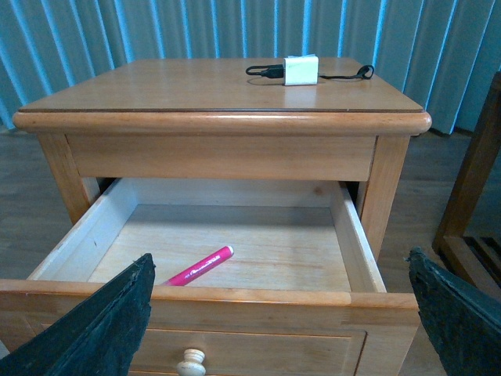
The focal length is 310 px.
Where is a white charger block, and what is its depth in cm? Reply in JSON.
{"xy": [301, 68], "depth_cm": 43.9}
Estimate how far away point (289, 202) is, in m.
0.53
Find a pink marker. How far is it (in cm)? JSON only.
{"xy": [211, 262], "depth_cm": 41.6}
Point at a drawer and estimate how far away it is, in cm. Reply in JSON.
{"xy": [298, 305], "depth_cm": 23.8}
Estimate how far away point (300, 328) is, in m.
0.25
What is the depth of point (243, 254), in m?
0.44
